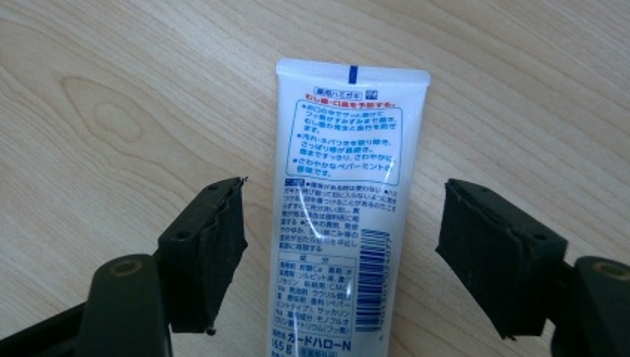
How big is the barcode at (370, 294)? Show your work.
True size ≈ 3.3 cm
Edges: (368, 330), (376, 230)
Size in pixels = √((376 - 368)² + (330 - 230)²) = 100 px
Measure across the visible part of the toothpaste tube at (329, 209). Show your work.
True size ≈ 4.8 cm
Edges: (273, 207), (404, 212)
Size in pixels = √((404 - 273)² + (212 - 207)²) = 131 px
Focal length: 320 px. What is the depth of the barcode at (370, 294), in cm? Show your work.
Distance = focal length × true size / size in pixels = 320 × 3.3 / 100 = 10.6 cm
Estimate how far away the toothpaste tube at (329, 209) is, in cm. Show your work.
Distance = focal length × true size / size in pixels = 320 × 4.8 / 131 = 11.7 cm
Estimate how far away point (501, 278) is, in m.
0.073
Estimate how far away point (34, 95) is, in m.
0.142
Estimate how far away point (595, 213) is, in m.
0.130
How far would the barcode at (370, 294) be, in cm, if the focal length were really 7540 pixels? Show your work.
Distance = focal length × true size / size in pixels = 7540 × 3.3 / 100 = 248.8 cm
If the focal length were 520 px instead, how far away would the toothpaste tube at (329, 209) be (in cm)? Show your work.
Distance = focal length × true size / size in pixels = 520 × 4.8 / 131 = 19.1 cm
